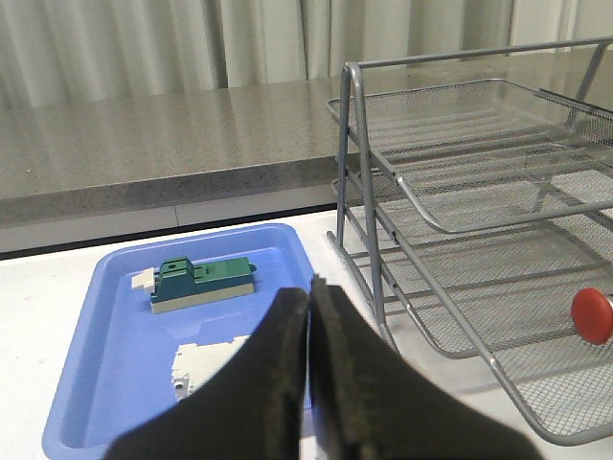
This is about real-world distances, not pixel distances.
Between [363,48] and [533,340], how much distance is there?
3.566ft

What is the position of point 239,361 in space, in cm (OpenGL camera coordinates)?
(-1.2, -2.7, -8.4)

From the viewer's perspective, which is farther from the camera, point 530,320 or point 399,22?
point 399,22

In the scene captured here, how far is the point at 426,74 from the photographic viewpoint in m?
1.175

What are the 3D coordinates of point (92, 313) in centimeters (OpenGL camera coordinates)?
(-23.5, -11.5, -51.7)

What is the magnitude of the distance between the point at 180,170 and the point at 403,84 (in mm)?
606

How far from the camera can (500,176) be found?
1.492 ft

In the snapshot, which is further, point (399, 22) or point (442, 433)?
point (399, 22)

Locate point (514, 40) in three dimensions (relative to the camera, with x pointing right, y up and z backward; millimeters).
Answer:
(591, 478, -1349)

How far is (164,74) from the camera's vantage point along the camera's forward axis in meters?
1.224

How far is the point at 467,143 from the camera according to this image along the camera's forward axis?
0.543 metres

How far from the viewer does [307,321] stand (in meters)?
0.111

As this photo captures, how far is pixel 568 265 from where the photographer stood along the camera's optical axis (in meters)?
0.547

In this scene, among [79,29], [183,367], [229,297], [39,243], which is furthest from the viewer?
[79,29]

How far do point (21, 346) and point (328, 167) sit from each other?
0.460 m

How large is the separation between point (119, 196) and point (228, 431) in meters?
0.678

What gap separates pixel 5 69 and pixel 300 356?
134.4cm

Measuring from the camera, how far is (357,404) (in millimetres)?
68

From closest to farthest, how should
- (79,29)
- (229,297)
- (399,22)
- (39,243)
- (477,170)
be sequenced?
(477,170), (229,297), (39,243), (79,29), (399,22)

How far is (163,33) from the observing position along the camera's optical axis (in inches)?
46.69

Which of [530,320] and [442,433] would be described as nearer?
[442,433]

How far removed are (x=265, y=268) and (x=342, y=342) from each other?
1.756 ft

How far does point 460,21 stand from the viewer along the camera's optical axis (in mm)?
1299
